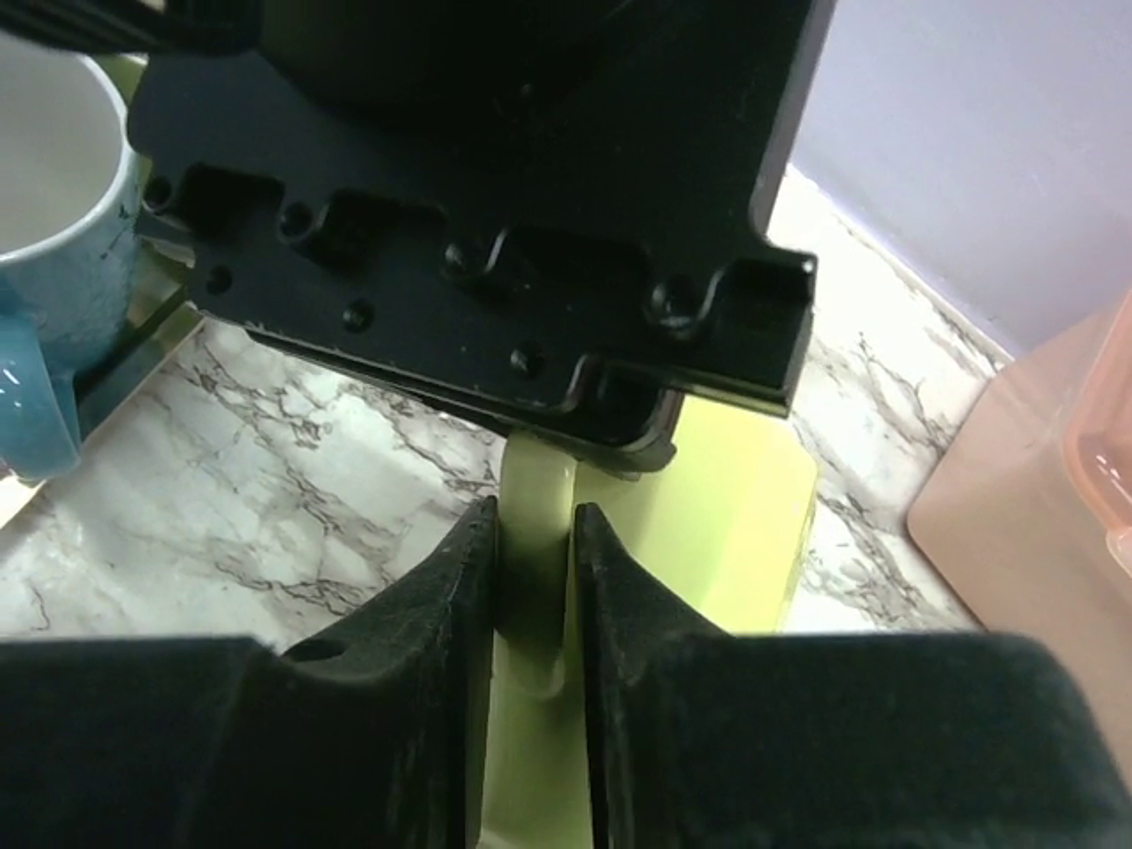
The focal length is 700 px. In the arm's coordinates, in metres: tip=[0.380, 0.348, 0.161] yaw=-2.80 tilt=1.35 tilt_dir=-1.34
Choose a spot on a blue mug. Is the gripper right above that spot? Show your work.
Blue mug: pixel (68, 163)
Spot straight below the gripper: (544, 520)
Offset right in the picture: about -0.127 m
Offset up in the picture: about 0.112 m
Picture right, in the arm's axes = (cos(yaw), sin(yaw)) = (cos(-2.80), sin(-2.80)) = (-0.942, -0.335)
Picture up, in the arm's axes = (-sin(yaw), cos(yaw)) = (0.335, -0.942)
Move = offset right * picture right + offset up * picture up = -0.127 * (-0.942, -0.335) + 0.112 * (0.335, -0.942) = (0.157, -0.063) m
Goal = tip + move = (0.380, 0.348) + (0.157, -0.063) = (0.537, 0.285) m
Length of the move = sqrt(0.157^2 + (-0.063)^2) = 0.169 m
Lined up (within 0.02 m)? 0.169 >= 0.02, so no
